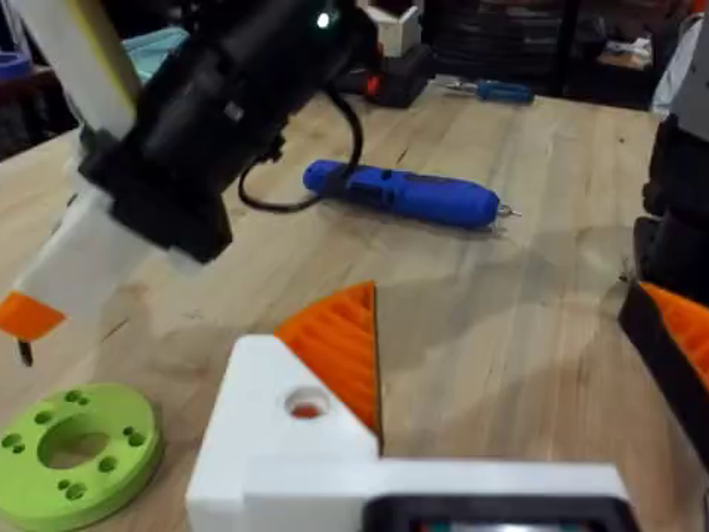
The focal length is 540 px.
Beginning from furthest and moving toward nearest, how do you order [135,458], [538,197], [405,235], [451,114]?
[451,114]
[538,197]
[405,235]
[135,458]

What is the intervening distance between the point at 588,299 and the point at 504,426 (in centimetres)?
16.8

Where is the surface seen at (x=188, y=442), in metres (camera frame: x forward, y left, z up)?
(0.331, 0.101, -0.107)

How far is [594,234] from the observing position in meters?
0.540

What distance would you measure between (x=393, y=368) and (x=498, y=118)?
55.6 cm

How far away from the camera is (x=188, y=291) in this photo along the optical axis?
1.483ft

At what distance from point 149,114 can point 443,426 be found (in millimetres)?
247

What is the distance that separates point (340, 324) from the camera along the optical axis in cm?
13.9

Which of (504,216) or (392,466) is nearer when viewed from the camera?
(392,466)

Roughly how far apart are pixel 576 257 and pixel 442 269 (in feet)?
0.437

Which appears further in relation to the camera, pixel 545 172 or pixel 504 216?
pixel 545 172

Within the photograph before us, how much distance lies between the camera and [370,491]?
0.084 meters

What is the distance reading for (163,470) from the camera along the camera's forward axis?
0.314 metres

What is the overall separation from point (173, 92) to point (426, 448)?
243 mm

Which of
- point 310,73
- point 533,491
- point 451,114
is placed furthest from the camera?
point 451,114

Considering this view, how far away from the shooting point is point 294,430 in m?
0.100

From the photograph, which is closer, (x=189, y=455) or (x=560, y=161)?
(x=189, y=455)

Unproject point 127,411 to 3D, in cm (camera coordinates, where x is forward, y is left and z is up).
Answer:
(32.5, 13.5, -8.7)

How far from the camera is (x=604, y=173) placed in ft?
2.169

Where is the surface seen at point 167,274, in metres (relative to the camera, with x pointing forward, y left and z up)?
(0.471, 0.161, -0.007)

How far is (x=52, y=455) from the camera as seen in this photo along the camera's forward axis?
0.317 metres

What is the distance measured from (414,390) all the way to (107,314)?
9.67 inches

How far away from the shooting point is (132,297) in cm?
44.4
